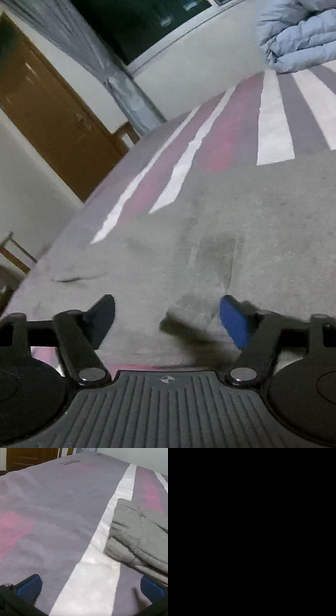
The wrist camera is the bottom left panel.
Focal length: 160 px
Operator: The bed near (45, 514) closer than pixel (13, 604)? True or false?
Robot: False
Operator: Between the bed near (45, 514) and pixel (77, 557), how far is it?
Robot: 10.6 cm
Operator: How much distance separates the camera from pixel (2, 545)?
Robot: 18.0 cm
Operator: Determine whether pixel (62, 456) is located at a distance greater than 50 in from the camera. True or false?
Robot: True
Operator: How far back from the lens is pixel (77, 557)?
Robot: 18.9 cm
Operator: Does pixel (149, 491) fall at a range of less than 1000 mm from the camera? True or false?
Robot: True
